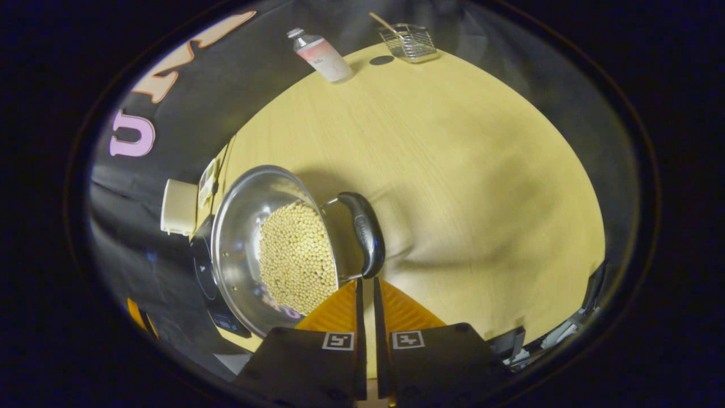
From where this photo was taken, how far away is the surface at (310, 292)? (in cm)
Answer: 22 cm.
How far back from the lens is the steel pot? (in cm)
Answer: 28 cm.
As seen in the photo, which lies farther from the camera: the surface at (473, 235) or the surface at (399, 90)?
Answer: The surface at (399, 90).
